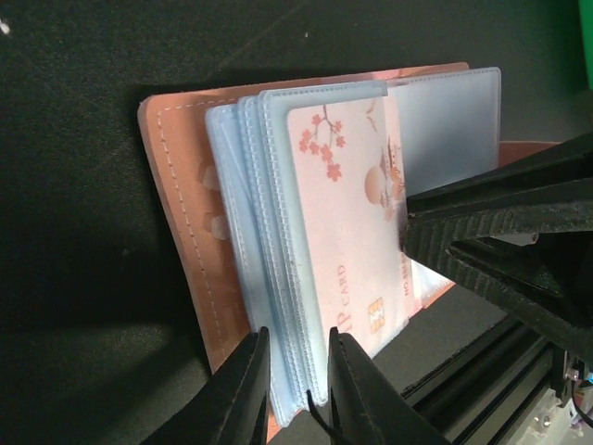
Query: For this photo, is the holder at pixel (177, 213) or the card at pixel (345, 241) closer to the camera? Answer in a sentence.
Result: The holder is closest.
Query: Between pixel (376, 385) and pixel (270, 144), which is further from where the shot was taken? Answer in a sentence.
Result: Pixel (270, 144) is farther.
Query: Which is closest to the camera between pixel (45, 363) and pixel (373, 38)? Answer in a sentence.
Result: Pixel (45, 363) is nearer.
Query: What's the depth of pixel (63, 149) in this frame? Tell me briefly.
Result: 7.6 cm, roughly.
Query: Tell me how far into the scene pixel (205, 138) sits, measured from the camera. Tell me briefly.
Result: Depth: 8.8 cm.
